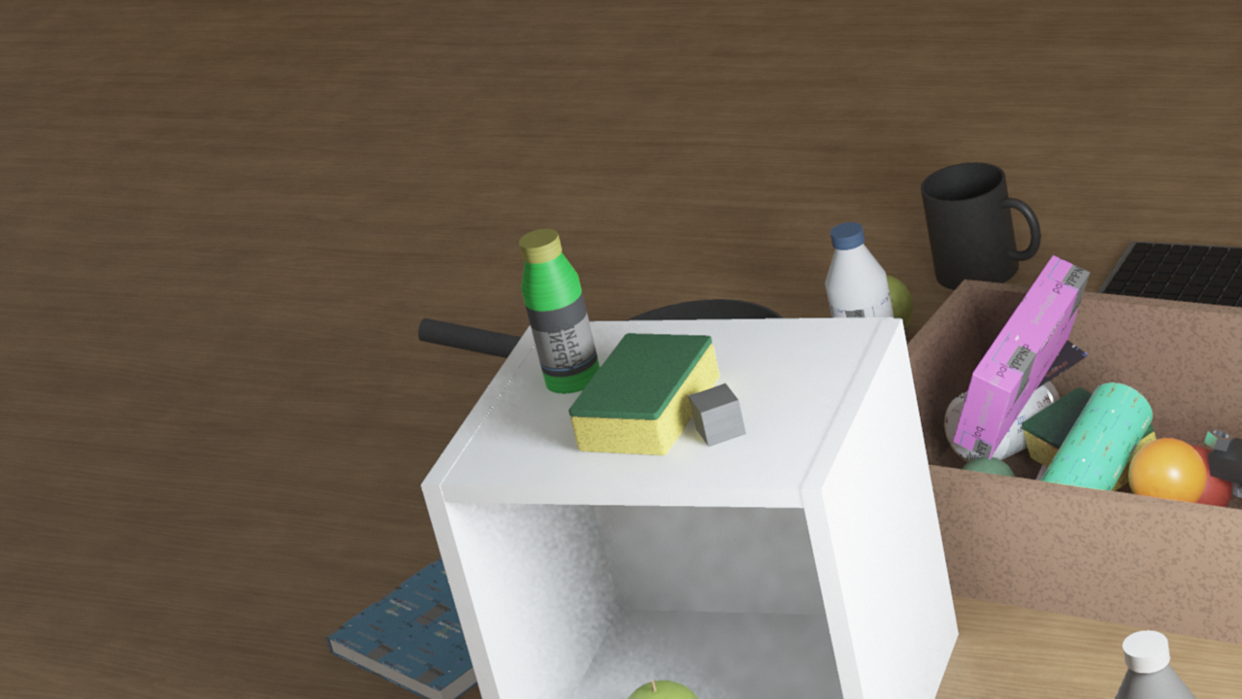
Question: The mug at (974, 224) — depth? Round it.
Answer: I'd estimate 2.6 m.

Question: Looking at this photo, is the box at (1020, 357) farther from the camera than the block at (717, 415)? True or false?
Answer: true

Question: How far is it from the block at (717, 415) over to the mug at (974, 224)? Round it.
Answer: That's roughly 0.8 m.

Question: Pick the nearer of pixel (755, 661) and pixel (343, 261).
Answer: Pixel (755, 661) is the nearer one.

